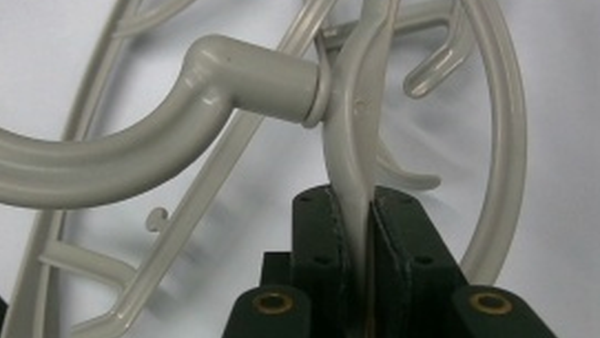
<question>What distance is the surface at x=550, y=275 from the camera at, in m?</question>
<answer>around 0.165 m</answer>
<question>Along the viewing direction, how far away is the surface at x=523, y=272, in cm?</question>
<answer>around 16.7 cm</answer>
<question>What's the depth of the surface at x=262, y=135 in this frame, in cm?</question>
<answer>around 20.3 cm</answer>
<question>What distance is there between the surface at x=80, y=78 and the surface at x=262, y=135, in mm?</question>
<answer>around 97 mm</answer>
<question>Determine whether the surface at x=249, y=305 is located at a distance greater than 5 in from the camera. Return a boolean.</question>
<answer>false</answer>
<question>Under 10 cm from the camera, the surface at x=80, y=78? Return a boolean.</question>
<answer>false</answer>
